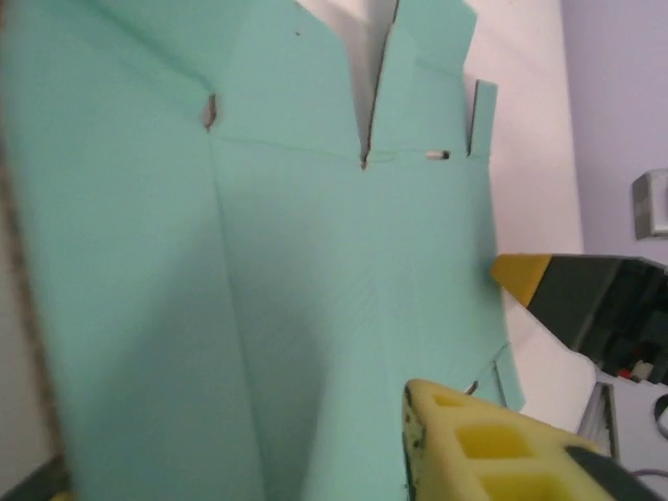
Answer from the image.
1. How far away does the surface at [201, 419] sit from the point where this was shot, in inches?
2.9 inches
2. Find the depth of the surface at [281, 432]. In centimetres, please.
13.7 centimetres
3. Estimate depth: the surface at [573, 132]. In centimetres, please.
64.9 centimetres
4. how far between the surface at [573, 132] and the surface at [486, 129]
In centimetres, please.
44.2 centimetres
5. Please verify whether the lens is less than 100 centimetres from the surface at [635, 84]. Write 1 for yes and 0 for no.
1
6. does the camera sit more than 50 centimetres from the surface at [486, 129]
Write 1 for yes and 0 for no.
0
